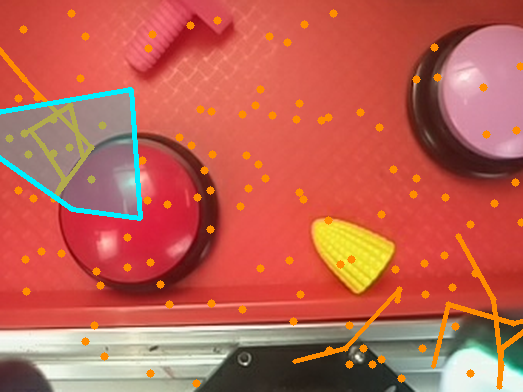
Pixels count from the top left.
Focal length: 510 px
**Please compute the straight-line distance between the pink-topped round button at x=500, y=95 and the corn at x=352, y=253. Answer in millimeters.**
116

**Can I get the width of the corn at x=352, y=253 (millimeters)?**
29

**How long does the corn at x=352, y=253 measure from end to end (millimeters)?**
45

